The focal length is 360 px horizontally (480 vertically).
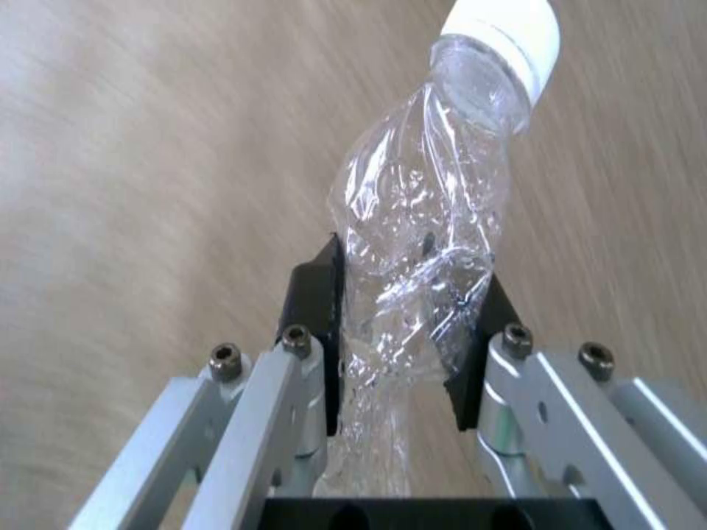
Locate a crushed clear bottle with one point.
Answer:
(427, 243)

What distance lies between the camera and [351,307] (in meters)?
0.12

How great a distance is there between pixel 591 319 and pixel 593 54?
17.6cm

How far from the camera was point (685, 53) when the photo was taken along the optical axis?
10.77 inches

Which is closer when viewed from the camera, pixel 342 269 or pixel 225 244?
pixel 342 269

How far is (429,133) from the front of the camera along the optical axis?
11.6 centimetres

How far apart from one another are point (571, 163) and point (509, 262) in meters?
0.08

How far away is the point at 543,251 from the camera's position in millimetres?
247

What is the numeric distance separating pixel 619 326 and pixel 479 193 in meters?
0.17

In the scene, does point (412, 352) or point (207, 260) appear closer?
point (412, 352)

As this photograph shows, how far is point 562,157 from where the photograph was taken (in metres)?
0.27

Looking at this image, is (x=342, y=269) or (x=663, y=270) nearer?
(x=342, y=269)

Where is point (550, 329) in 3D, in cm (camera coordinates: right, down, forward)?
(12.7, 3.1, 22.9)

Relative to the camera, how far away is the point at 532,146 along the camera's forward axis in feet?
0.90

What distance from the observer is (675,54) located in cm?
27.5

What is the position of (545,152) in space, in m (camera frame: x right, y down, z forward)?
(0.147, -0.065, 0.271)

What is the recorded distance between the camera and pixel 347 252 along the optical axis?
12.0 cm

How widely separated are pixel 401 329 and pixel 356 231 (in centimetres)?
2.8
